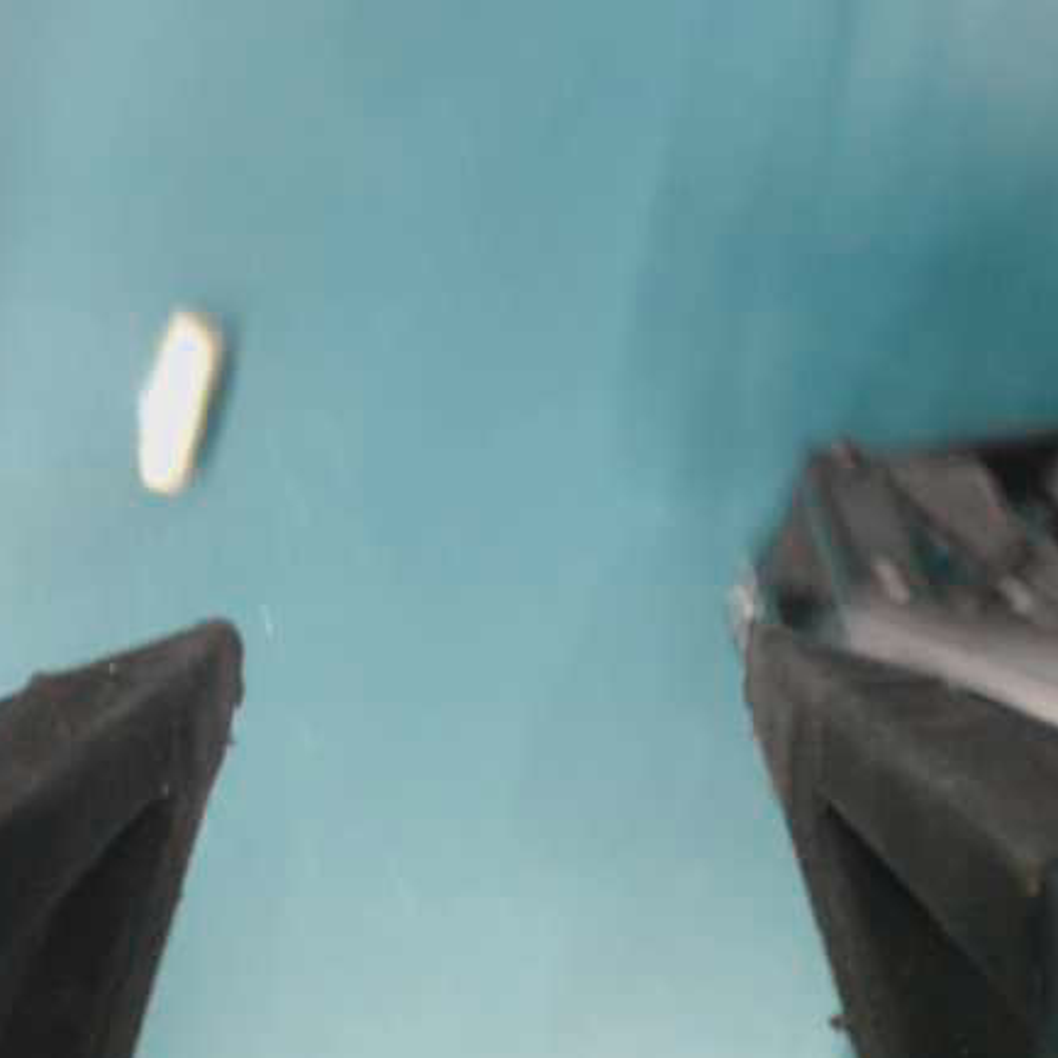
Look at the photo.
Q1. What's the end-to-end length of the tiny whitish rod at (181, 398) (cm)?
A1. Roughly 3.1 centimetres

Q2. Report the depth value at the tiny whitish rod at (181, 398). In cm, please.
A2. Roughly 27.6 centimetres

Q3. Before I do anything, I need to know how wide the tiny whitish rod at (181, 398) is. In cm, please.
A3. Roughly 1.2 centimetres

